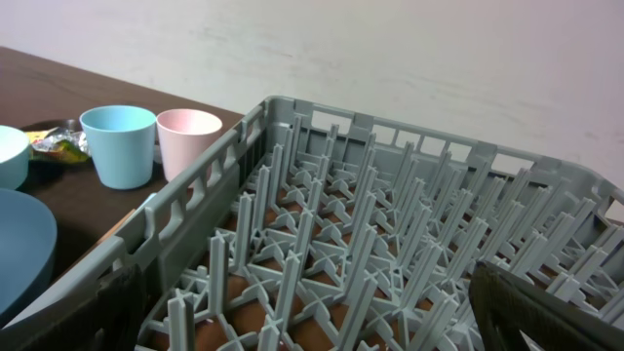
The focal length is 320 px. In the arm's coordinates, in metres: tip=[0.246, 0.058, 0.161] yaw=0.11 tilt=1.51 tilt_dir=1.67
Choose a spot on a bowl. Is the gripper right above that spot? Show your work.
Bowl: at (26, 218)
Spot straight below the gripper: below the image
Offset right in the image ~ -0.226 m
Offset up in the image ~ 0.146 m
Image right, in the arm's axes = (cos(yaw), sin(yaw)) = (cos(0.11), sin(0.11)) = (0.994, 0.110)
Image up, in the arm's axes = (-sin(yaw), cos(yaw)) = (-0.110, 0.994)
Move = offset right * image right + offset up * image up = -0.226 * (0.994, 0.110) + 0.146 * (-0.110, 0.994) = (-0.241, 0.120) m
Target = tip + move = (0.246, 0.058) + (-0.241, 0.120) = (0.005, 0.178) m
Distance to move = sqrt((-0.241)**2 + 0.120**2) = 0.269 m
Lined up (within 0.02 m)? 0.269 >= 0.02, so no
